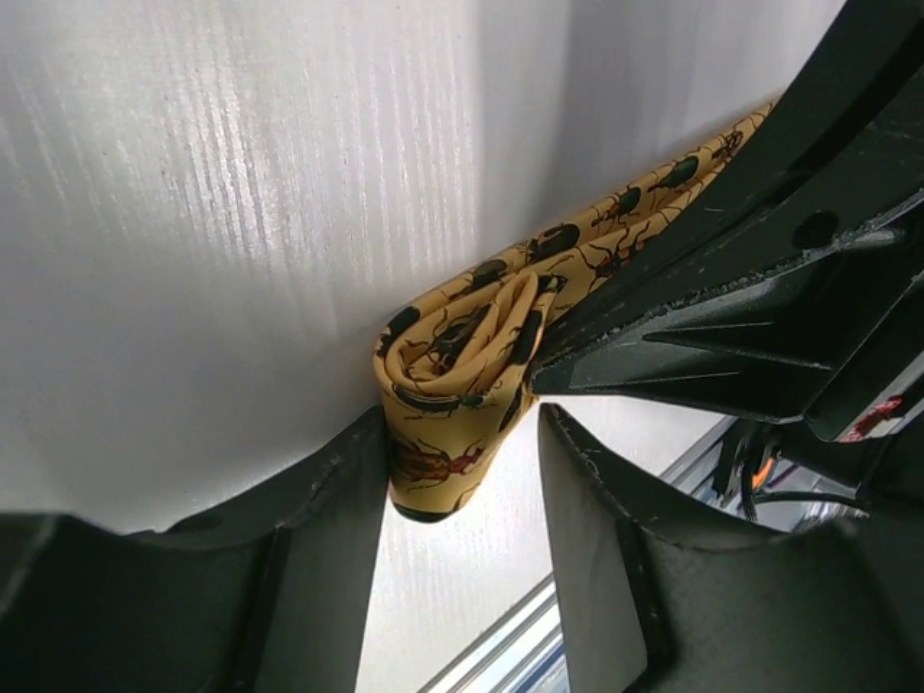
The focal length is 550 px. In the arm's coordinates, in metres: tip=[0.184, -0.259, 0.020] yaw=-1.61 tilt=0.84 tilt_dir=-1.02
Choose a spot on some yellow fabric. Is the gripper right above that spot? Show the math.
Yellow fabric: at (451, 361)
Spot straight below the gripper: (447, 423)
Gap right in the image ≈ -0.003 m
Gap up in the image ≈ 0.021 m
Image right, in the arm's axes = (cos(yaw), sin(yaw)) = (cos(-1.61), sin(-1.61)) = (-0.039, -0.999)
Image up, in the arm's axes = (-sin(yaw), cos(yaw)) = (0.999, -0.039)
Move = gap right × image right + gap up × image up = -0.003 × (-0.039, -0.999) + 0.021 × (0.999, -0.039) = (0.021, 0.002) m
Goal = tip + move = (0.184, -0.259) + (0.021, 0.002) = (0.205, -0.257) m
Length of the move = √(0.021² + 0.002²) = 0.021 m
Lined up (within 0.02 m)? 0.021 ≥ 0.02, so no
